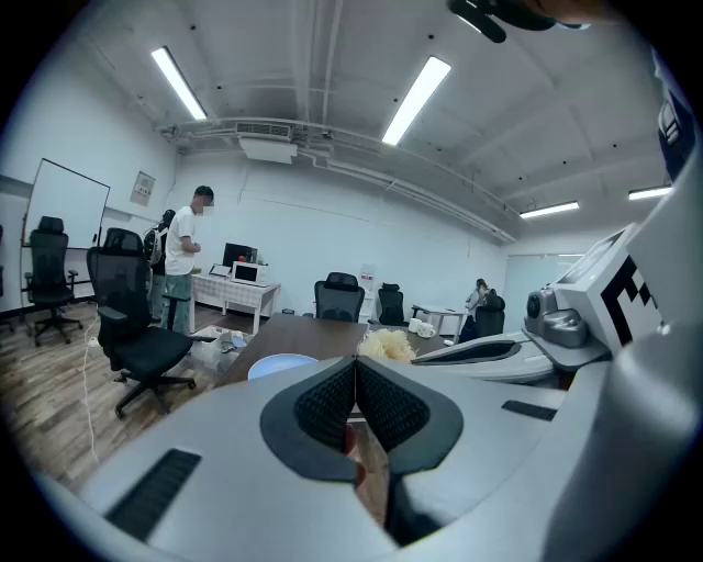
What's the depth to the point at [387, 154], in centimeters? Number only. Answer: 256.3
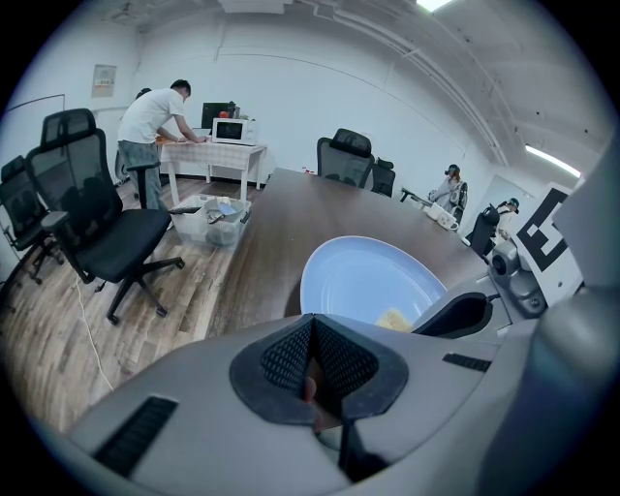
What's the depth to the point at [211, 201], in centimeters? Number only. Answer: 111.1
